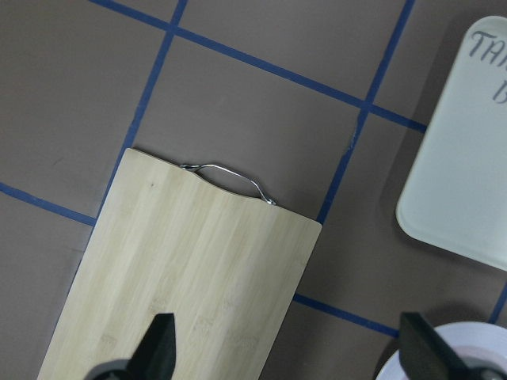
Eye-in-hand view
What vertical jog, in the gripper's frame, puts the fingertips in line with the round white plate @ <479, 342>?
In the tool frame, the vertical correction needed to align with the round white plate @ <479, 342> is 14.3 centimeters down.

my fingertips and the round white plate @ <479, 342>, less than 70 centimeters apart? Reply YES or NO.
YES.

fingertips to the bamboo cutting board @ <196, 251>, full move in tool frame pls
You'd move 8.3 centimeters left, 4.1 centimeters down and 25.8 centimeters forward.

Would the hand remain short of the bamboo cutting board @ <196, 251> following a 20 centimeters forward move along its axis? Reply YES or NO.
YES.

